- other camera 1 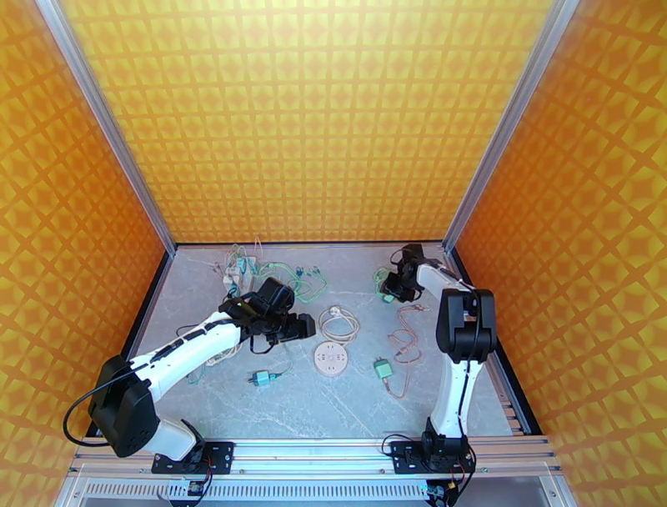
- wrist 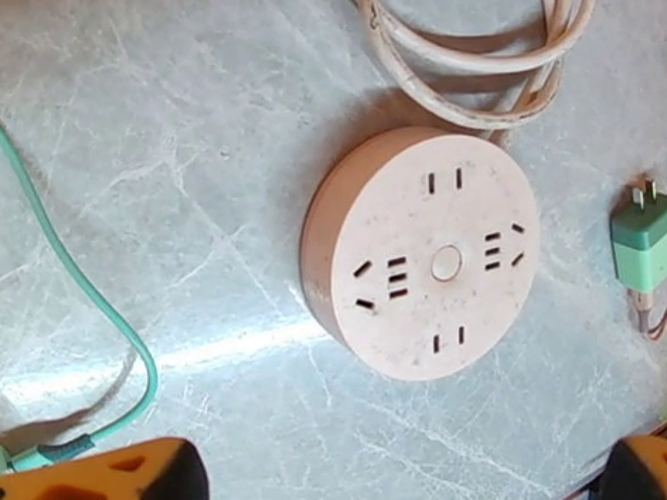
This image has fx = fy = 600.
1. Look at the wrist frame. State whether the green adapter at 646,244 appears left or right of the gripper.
Right.
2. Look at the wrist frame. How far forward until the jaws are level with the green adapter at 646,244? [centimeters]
19.2 centimetres.
